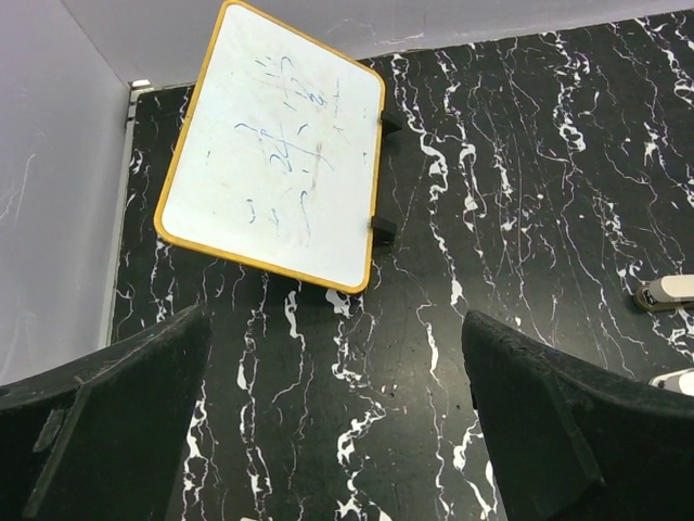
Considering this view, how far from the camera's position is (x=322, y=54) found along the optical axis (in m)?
0.507

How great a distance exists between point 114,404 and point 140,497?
0.028 m

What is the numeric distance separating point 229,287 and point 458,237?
263 millimetres

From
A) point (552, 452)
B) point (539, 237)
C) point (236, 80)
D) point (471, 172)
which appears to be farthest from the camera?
point (471, 172)

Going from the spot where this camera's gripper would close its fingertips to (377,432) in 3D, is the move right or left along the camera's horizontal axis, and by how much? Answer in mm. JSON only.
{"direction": "right", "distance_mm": 39}

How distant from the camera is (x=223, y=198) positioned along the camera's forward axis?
0.388 meters

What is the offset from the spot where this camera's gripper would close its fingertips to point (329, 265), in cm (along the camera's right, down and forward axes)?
(-0.8, -1.7, 27.2)

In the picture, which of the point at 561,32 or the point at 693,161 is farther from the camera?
the point at 561,32

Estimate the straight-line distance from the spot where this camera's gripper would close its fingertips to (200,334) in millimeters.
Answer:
45

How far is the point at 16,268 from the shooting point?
0.403 metres

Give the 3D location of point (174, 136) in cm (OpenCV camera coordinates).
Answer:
(-22.4, -17.3, 57.5)

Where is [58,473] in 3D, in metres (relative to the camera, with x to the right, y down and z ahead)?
(-0.047, 0.035, 0.070)

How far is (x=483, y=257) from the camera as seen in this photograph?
465 millimetres

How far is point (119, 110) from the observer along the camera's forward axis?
1.960 feet

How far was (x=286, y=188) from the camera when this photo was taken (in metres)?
0.425

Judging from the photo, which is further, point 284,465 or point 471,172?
point 471,172

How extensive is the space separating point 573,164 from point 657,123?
4.82 inches

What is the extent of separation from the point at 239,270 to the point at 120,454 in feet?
1.325

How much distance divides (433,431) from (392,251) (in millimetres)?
191

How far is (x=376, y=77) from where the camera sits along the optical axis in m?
0.539

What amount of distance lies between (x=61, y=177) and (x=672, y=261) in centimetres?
67.3

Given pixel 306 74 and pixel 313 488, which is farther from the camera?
pixel 306 74

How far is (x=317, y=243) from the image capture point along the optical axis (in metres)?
0.422

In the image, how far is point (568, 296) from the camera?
0.439 metres

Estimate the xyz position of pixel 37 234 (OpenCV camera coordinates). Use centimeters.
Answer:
(-31.1, -2.9, 43.3)

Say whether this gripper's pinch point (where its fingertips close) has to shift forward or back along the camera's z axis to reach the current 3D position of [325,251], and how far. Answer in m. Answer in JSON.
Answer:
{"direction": "forward", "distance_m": 0.274}

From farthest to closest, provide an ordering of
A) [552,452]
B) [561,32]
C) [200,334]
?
[561,32], [200,334], [552,452]
